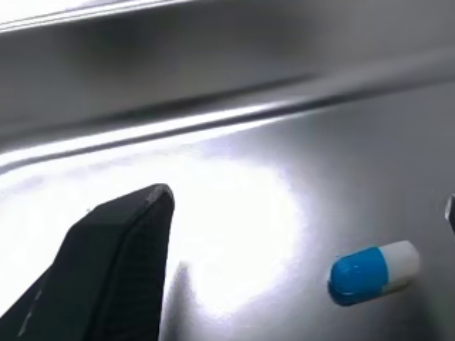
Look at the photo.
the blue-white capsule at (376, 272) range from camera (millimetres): 112
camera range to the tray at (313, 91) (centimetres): 13
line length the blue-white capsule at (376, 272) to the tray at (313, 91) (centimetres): 5
